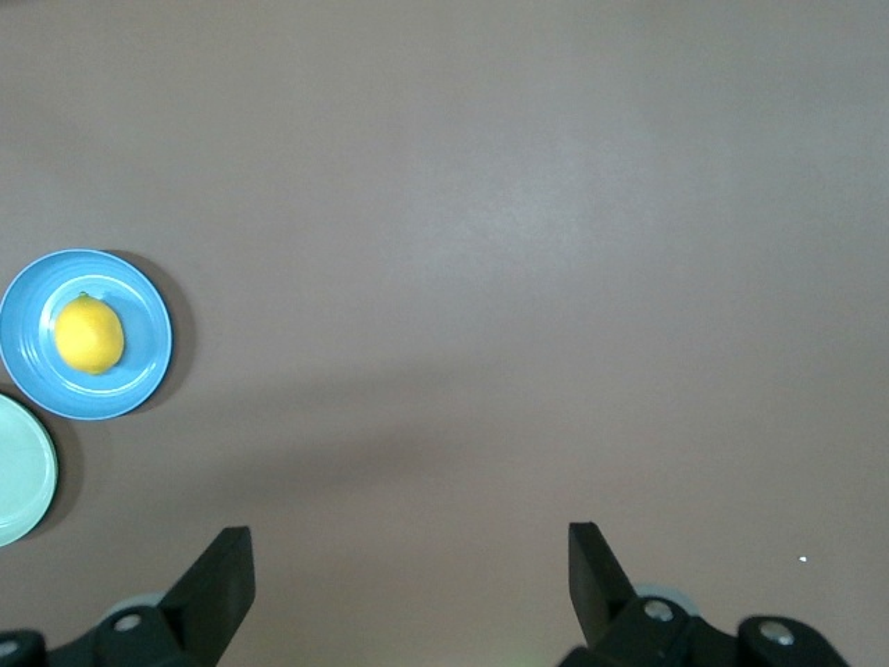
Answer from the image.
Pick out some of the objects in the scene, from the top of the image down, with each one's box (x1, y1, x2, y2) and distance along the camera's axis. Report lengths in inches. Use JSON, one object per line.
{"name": "blue plate", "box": [0, 249, 172, 420], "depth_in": 24.3}
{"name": "yellow lemon", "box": [54, 293, 124, 375], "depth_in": 22.8}
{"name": "mint green plate", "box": [0, 395, 58, 546], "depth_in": 25.1}

